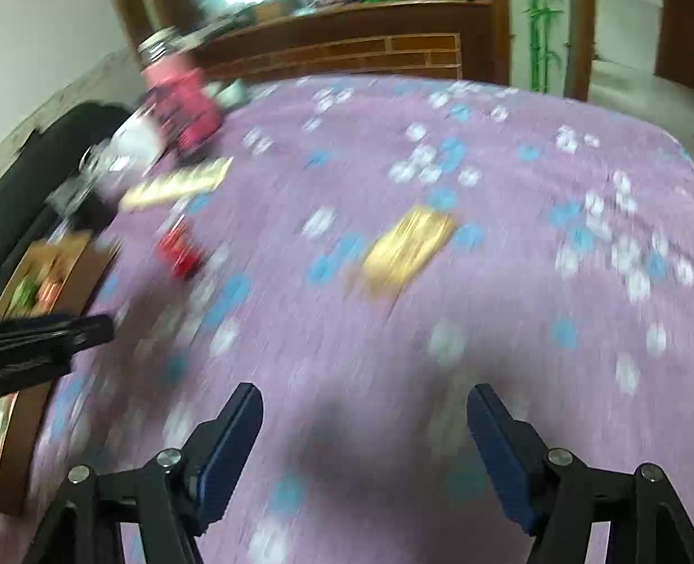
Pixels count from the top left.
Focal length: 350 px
Prompt: What's the depth to the spot at [355, 130]?
Response: around 13.9 in

Prompt: Seen from the camera, which is farther off, the spot at [304, 32] or the spot at [443, 26]?
Response: the spot at [304, 32]

Prompt: Quick one: depth of the spot at [90, 194]?
Response: around 13.1 in

